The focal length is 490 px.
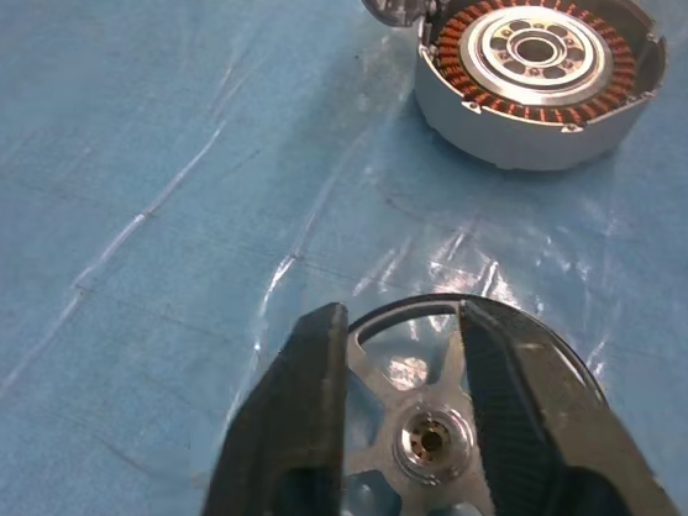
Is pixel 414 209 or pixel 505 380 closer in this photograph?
pixel 505 380

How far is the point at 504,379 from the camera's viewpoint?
72 mm

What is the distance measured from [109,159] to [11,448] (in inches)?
4.56

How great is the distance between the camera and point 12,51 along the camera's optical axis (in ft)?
0.79

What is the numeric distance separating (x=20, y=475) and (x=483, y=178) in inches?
7.45

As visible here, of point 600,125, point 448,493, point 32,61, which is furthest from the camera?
point 32,61

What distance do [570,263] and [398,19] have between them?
110 millimetres

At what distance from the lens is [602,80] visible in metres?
0.18

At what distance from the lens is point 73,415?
0.496 ft

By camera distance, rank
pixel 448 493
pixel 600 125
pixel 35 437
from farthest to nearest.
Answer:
pixel 600 125
pixel 35 437
pixel 448 493

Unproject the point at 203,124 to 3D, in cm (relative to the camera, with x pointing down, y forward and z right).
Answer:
(-5.9, 21.4, -6.2)

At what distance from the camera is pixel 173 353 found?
161 mm

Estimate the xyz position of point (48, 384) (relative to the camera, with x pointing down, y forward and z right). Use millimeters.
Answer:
(42, 157, -97)

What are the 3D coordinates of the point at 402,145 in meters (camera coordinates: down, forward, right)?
(-0.047, 0.205, 0.025)

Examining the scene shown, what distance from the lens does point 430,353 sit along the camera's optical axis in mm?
157

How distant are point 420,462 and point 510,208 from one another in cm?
10.8

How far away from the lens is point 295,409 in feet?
0.21

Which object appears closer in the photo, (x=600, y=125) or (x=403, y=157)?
(x=600, y=125)

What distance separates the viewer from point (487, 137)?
0.18 meters

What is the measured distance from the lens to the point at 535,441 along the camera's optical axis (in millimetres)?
62

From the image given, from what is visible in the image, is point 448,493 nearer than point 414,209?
Yes

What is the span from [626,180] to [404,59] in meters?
0.11

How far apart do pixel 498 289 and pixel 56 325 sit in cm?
15.5
